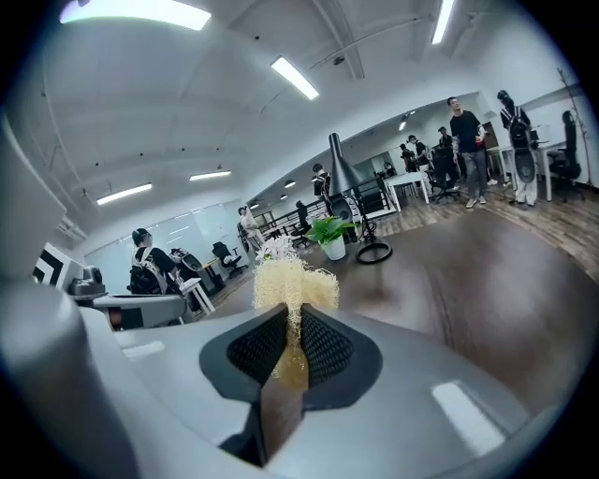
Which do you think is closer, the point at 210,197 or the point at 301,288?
the point at 301,288

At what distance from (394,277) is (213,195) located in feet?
17.64

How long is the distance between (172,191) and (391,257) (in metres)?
5.14

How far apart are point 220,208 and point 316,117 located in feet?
13.51

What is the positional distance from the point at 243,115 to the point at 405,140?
426.6cm

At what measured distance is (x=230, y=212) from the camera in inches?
191.31

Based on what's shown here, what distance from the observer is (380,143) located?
328.6 centimetres

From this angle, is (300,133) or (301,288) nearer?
(301,288)

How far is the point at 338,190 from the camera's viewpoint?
450 millimetres

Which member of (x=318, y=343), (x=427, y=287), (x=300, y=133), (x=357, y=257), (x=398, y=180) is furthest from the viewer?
(x=300, y=133)

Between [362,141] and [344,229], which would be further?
[362,141]

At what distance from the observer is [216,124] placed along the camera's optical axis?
2.45m

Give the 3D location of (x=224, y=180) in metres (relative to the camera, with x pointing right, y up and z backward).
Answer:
(-2.787, 2.117, -4.741)

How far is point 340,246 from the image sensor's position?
22.83 inches

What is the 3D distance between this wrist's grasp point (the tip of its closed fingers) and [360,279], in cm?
36.2

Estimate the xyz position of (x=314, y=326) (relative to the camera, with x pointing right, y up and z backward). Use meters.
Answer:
(0.010, -0.059, -0.083)

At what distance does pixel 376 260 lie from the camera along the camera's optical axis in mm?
450

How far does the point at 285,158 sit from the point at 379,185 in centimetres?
271.5

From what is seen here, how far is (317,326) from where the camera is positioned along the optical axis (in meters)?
0.08

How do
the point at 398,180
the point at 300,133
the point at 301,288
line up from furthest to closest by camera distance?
the point at 300,133 → the point at 398,180 → the point at 301,288

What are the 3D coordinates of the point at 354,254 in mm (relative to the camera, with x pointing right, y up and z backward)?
(234, -77, -570)

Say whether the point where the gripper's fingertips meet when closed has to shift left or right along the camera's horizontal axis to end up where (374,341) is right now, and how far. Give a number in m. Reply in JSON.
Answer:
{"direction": "right", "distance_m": 0.042}

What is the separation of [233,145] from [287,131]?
1591 mm

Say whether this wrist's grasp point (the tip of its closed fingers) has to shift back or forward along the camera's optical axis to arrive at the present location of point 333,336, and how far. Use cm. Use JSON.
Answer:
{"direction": "back", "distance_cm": 4.1}

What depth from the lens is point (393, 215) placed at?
2916 mm

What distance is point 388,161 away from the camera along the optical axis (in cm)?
346.3

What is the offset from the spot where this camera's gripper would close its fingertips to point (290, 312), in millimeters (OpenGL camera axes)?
(1, -4, 8)
